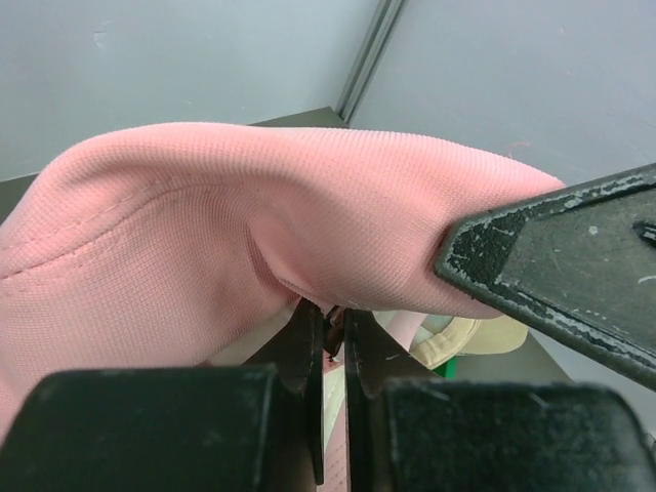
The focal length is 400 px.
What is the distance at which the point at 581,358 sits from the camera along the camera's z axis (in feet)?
1.947

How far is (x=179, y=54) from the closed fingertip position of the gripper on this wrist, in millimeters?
468

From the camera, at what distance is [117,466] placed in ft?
0.098

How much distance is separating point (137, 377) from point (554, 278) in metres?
0.070

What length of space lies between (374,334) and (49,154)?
0.546 metres

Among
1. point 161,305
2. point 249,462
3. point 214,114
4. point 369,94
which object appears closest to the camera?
point 249,462

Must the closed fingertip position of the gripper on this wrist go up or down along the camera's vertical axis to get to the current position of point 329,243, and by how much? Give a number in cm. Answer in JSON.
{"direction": "up", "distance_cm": 2.0}

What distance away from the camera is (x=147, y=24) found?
0.437 metres

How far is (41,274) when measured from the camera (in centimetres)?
9.7

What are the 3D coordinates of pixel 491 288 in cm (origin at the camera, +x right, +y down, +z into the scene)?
(3.0, 0.8, 7.5)

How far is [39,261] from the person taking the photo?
0.312 feet

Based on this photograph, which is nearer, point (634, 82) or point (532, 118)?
point (634, 82)

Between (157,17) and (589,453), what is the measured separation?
53.5 centimetres

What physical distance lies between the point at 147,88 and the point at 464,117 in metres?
0.455

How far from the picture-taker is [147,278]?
11.0 cm

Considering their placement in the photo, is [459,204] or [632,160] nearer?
[459,204]

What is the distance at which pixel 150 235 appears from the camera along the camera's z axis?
0.106 metres

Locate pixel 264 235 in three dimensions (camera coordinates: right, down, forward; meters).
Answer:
(-0.019, -0.003, 0.110)

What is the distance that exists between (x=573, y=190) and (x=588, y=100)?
20.72 inches

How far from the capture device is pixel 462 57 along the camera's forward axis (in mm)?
588

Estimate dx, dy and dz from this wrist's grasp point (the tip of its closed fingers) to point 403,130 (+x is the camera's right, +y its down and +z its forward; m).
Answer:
(0.124, -0.226, 0.566)

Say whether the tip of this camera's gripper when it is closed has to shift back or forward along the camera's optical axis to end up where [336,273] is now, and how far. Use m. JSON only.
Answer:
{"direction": "back", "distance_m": 0.053}

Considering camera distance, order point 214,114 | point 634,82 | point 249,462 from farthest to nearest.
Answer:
point 214,114
point 634,82
point 249,462

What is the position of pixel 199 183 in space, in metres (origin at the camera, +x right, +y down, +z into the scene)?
(-0.033, -0.016, 0.099)

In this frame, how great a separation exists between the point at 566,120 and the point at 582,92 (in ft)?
0.121

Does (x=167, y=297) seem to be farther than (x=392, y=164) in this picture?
Yes

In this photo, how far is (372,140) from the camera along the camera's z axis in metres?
0.083
